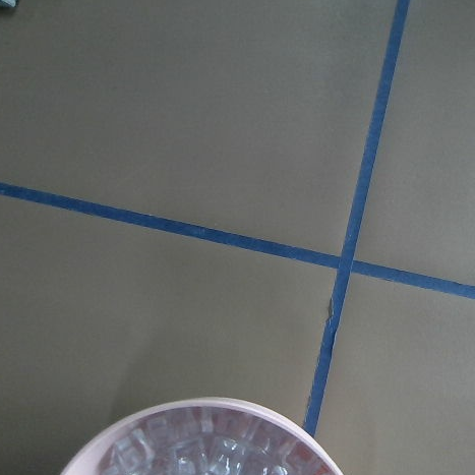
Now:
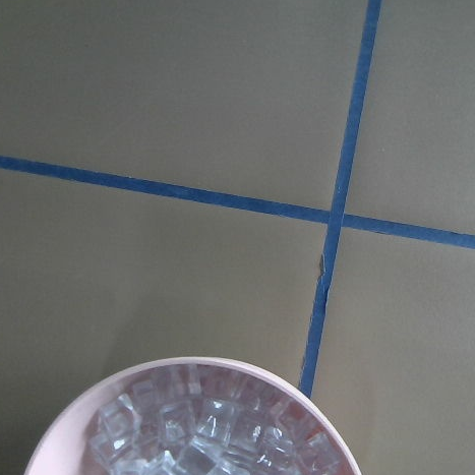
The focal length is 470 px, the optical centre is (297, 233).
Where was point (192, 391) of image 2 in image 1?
[205, 429]
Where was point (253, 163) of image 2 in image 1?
[269, 207]
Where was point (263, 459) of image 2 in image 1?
out of view
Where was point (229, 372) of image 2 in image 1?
[241, 414]
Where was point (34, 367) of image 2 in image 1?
[46, 395]
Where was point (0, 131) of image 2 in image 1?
[26, 165]
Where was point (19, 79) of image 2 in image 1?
[48, 116]
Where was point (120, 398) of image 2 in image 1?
[134, 432]
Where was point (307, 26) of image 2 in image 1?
[326, 81]
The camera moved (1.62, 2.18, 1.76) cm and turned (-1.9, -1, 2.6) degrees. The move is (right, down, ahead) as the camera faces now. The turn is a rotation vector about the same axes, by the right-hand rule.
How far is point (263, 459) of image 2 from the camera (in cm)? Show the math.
Match in image 1: out of view, so can't triangulate
Estimated depth ≈ 30.2 cm
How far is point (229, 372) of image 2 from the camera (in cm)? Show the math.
Match in image 1: (241, 414)
Lens distortion: small
With the camera's turn undone = (241, 414) rotated by (1.9, 1, -2.6) degrees = (258, 398)
Disparity in x = 258 - 229 = 29 px
Pixels from centre = 258 - 297 = -39 px
Depth = (focal length * move right - pixels from centre * move ahead) / disparity = (470 * 1.62 - (-39) * 1.76) / 29 = (761.4 - (-68.64)) / 29 = 830.04 / 29 = 28.6 cm
